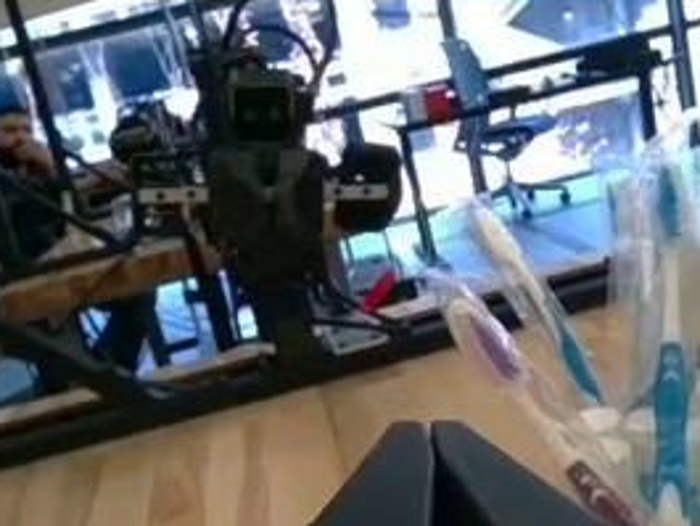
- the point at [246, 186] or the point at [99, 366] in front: the point at [246, 186]
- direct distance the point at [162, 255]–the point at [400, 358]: 103.8 centimeters
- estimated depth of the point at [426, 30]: 462.1 centimeters
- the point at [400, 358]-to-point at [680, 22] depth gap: 383.2 centimeters
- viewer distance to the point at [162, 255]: 170.4 centimeters
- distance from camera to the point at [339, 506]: 7.9 centimeters
